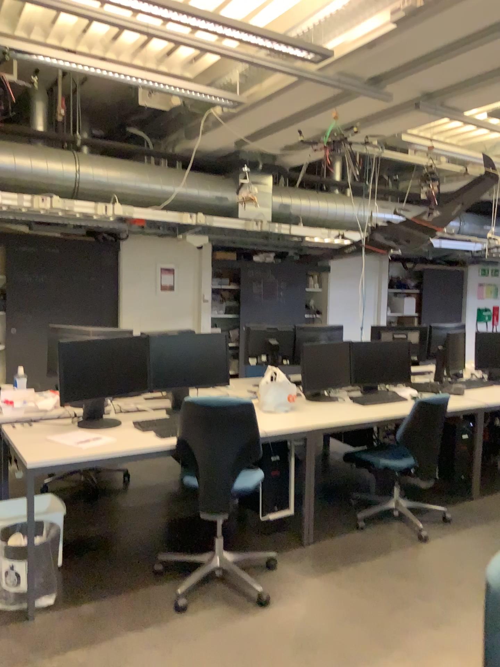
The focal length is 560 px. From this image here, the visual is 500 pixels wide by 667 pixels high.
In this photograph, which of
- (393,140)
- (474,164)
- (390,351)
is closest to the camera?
(474,164)

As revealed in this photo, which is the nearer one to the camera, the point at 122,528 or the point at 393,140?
the point at 122,528

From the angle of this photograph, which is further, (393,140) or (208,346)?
(393,140)

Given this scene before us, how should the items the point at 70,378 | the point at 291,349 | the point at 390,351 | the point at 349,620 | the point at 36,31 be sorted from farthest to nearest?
the point at 291,349, the point at 390,351, the point at 36,31, the point at 70,378, the point at 349,620

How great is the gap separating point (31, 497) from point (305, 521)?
1.60m

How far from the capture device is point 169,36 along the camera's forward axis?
290cm

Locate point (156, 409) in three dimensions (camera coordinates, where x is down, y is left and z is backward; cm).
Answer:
(50, 61, -357)

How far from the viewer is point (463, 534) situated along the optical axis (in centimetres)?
354

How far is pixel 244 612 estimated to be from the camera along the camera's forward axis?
8.57 feet

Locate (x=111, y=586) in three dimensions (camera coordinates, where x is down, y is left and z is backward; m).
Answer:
(1.29, 0.70, -2.81)

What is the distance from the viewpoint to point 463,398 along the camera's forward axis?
4.28 metres

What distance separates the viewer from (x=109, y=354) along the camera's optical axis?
319 cm

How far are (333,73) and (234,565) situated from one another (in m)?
2.84

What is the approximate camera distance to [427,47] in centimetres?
295

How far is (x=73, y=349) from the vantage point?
3.03m

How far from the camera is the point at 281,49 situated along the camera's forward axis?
2965 mm

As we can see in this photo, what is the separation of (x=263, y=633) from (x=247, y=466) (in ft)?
2.51

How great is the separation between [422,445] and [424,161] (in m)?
1.94

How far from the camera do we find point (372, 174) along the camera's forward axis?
411 cm

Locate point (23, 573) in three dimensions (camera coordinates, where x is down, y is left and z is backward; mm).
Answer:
(1137, 1072, -2617)

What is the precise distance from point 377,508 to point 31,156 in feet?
12.4

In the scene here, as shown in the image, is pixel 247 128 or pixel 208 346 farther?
pixel 247 128

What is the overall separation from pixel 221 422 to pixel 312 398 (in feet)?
5.36
